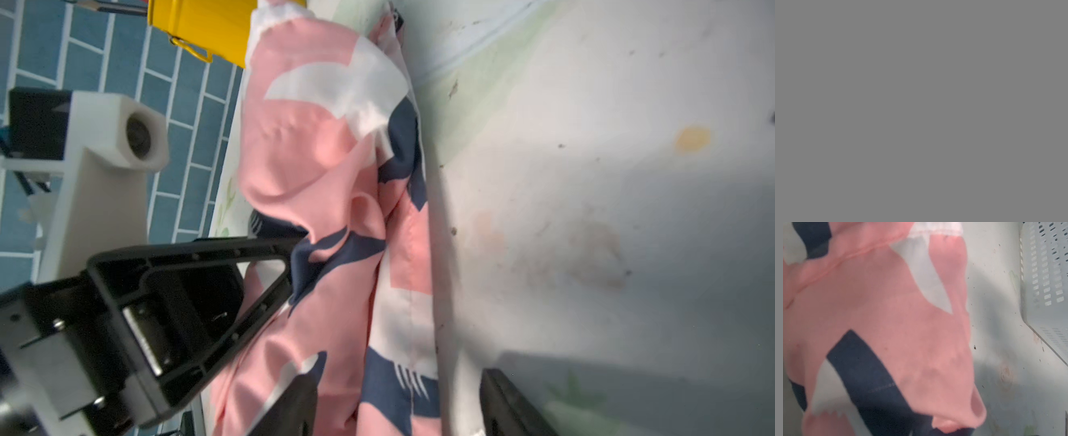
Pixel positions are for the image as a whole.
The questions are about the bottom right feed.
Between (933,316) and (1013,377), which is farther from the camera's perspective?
(1013,377)

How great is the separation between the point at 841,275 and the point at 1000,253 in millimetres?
312

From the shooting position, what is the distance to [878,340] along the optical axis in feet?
0.193

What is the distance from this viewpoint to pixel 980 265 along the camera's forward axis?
267mm

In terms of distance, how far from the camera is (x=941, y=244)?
70mm

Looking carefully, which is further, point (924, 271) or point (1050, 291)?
point (1050, 291)

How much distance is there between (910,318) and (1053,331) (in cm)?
33.8

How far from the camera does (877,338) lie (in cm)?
5.9

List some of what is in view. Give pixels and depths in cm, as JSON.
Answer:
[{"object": "fabric", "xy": [875, 313], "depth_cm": 5.8}]

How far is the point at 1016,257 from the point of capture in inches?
14.72

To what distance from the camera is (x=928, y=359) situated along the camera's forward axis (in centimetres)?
6.6

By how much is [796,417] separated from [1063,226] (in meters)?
0.419

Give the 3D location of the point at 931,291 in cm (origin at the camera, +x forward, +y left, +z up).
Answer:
(6.7, -0.1, 1.2)

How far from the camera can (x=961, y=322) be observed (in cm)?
7.4

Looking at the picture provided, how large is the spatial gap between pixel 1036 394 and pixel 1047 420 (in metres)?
0.051

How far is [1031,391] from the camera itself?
33.5 centimetres

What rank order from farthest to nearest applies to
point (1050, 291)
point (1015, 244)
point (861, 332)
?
point (1015, 244) → point (1050, 291) → point (861, 332)

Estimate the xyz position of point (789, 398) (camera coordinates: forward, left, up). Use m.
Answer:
(0.081, 0.067, -0.033)
